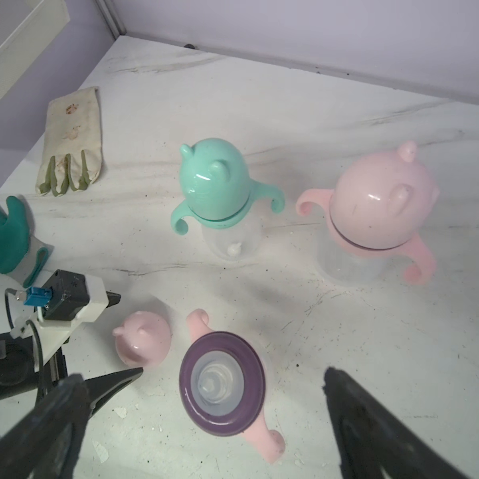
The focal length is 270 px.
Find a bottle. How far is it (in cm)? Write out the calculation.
Pixel: (220, 394)
Edges: (182, 401), (266, 377)
Size in the image = √((266 − 182)² + (401 − 377)²) = 87 px
Actual size ≈ 6.6 cm
Depth = focal length × actual size ÷ size in the image = 270 × 6.6 ÷ 87 = 20.5 cm
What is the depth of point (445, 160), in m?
0.362
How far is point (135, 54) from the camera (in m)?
0.618
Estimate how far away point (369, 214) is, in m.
0.193
